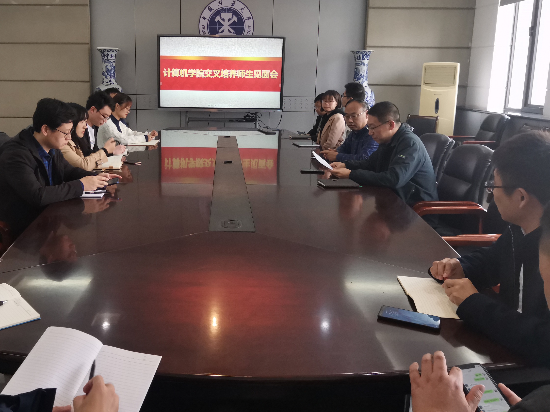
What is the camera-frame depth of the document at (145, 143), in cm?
532.5
